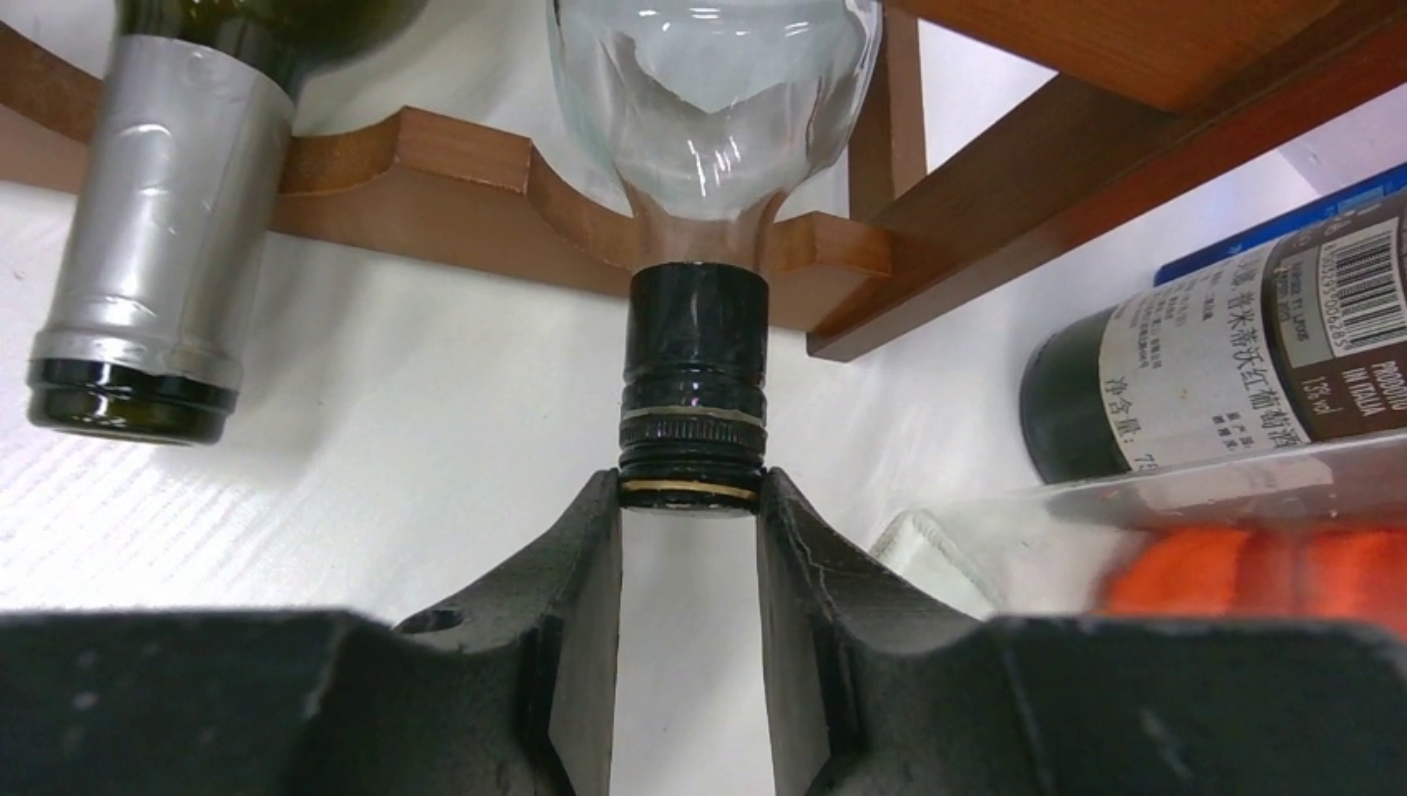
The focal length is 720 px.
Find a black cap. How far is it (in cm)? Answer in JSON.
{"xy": [696, 335], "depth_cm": 13.5}
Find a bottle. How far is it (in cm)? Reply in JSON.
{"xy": [1248, 360], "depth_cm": 17.4}
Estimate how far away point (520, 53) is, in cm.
20.4
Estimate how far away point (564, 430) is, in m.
0.183
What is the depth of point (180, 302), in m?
0.119
